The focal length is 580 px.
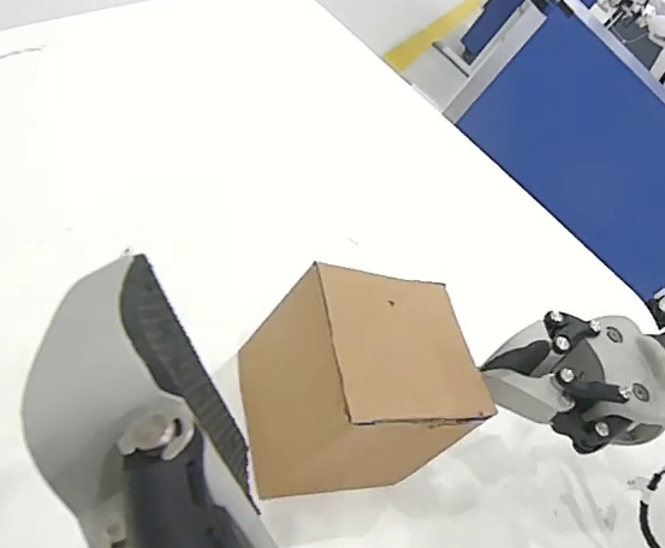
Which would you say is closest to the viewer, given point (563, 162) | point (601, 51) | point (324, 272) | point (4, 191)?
point (324, 272)

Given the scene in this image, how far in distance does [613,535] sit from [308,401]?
0.910 ft

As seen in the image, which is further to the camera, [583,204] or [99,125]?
[583,204]

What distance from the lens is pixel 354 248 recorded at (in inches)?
16.87

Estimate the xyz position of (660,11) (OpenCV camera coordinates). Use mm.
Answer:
(1164, -965, 1865)

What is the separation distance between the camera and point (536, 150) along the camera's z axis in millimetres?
1137

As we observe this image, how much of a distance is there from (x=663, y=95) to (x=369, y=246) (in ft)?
3.085

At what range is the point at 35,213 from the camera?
316 millimetres

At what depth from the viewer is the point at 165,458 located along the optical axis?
0.087 meters

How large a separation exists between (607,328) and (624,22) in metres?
2.268

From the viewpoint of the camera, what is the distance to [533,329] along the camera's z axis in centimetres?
30.6

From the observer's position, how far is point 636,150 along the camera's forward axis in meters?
1.049

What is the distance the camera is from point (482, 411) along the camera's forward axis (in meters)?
0.260

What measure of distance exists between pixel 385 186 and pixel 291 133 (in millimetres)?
87

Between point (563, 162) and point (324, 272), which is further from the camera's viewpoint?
point (563, 162)

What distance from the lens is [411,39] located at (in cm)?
278.2

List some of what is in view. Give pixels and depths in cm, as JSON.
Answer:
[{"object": "box", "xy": [355, 387], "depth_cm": 23.8}]

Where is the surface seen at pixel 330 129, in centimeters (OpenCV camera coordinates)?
(-0.2, -12.3, 50.6)
